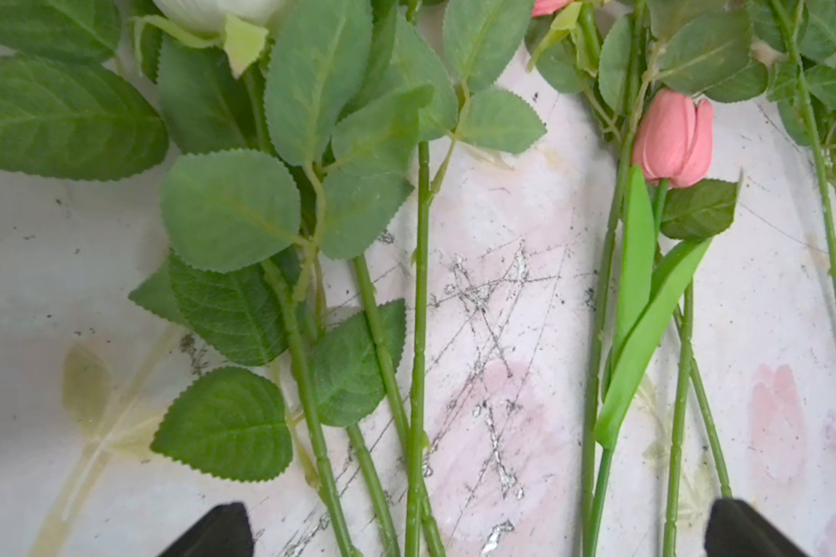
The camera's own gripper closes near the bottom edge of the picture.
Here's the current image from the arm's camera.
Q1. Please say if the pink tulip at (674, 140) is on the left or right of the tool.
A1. Right

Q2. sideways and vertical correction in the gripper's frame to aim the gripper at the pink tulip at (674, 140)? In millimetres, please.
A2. 91 mm right, 30 mm up

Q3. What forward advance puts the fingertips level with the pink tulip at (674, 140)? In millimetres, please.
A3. About 163 mm

